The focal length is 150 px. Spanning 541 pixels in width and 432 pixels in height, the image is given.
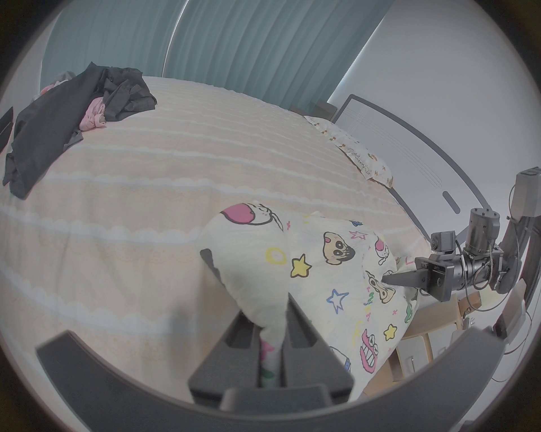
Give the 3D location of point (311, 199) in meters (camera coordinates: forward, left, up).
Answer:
(0.270, -0.079, 0.031)

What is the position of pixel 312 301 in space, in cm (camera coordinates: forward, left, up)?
(9.2, -3.0, -6.0)

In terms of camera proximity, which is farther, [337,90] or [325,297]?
[337,90]

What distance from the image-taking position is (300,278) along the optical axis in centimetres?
9.9

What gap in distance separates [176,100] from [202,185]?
44.9 cm

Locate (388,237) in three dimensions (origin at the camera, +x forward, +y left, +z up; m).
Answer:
(0.343, -0.341, -0.061)

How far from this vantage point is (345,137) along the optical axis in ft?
2.609

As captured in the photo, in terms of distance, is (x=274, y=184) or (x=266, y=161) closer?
(x=274, y=184)

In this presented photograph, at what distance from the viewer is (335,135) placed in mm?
830

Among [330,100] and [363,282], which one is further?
[330,100]

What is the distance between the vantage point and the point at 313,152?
1.606ft

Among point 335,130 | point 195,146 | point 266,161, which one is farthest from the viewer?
point 335,130

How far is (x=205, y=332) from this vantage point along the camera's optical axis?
0.089m

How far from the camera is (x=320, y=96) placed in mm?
1334

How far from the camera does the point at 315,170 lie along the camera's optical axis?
376 mm

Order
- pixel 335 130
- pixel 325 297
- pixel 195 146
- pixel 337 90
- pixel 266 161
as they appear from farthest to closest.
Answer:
pixel 337 90
pixel 335 130
pixel 266 161
pixel 195 146
pixel 325 297

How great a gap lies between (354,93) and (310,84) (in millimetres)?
476

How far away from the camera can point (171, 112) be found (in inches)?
11.31

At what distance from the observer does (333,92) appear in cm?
128.6

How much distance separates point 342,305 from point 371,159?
2.717 feet

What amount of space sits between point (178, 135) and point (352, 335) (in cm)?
38.4

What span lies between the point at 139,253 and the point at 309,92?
6.312 ft

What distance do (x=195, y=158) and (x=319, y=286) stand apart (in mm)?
240
